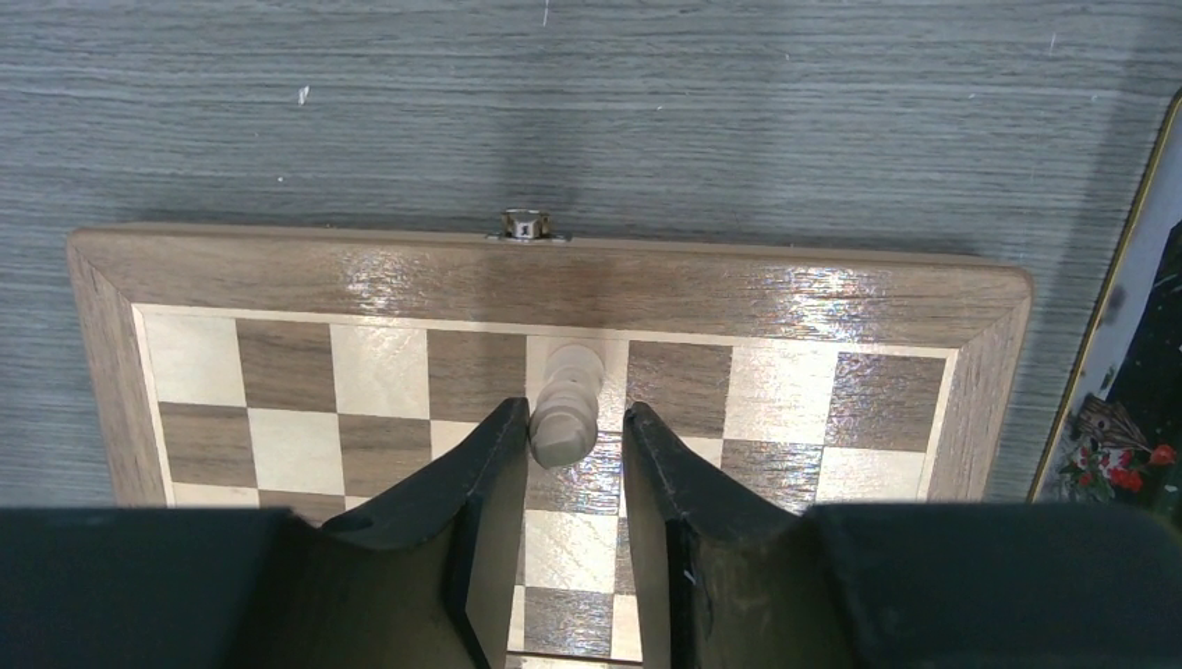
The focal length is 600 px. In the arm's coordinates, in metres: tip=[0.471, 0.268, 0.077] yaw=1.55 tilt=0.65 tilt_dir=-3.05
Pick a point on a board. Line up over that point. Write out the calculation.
Board: at (310, 354)
Going straight down, the gripper lands at: (571, 414)
Gap right in the image: about -0.085 m
Gap up in the image: about 0.004 m
Image right, in the arm's axes = (cos(yaw), sin(yaw)) = (cos(1.55), sin(1.55)) = (0.021, 1.000)
Image up, in the arm's axes = (-sin(yaw), cos(yaw)) = (-1.000, 0.021)
Move = gap right * image right + gap up * image up = -0.085 * (0.021, 1.000) + 0.004 * (-1.000, 0.021) = (-0.006, -0.085) m
Target = tip + move = (0.471, 0.268) + (-0.006, -0.085) = (0.465, 0.183) m
Distance to move = sqrt((-0.006)^2 + (-0.085)^2) = 0.085 m
Lined up before moving (within 0.02 m)? 0.085 >= 0.02, so no
